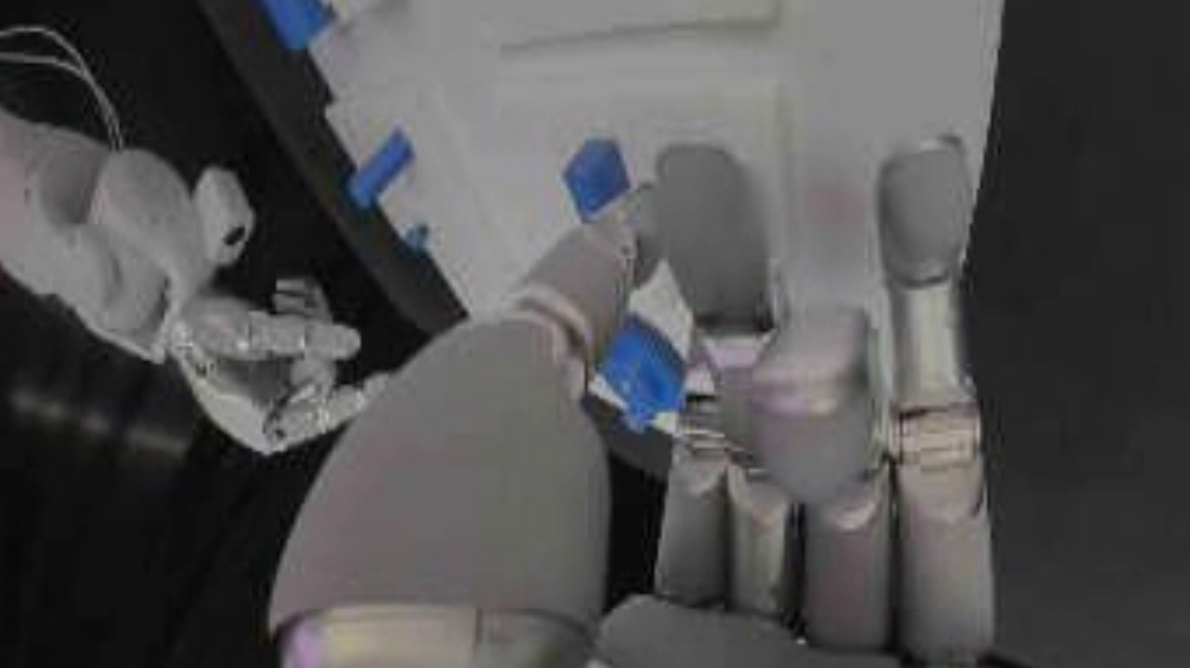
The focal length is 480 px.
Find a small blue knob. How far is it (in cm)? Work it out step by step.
Pixel: (642, 365)
Edge pixels: (615, 388), (673, 349)
Span in the image = sqrt((673 - 615)**2 + (388 - 349)**2) = 70 px
Physical span ~ 3.7 cm
Distance from the camera = focal length * physical span / span in the image = 480 * 3.7 / 70 = 25.4 cm
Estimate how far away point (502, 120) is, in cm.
18.9
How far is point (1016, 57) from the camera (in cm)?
8.4
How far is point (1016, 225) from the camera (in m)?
0.109
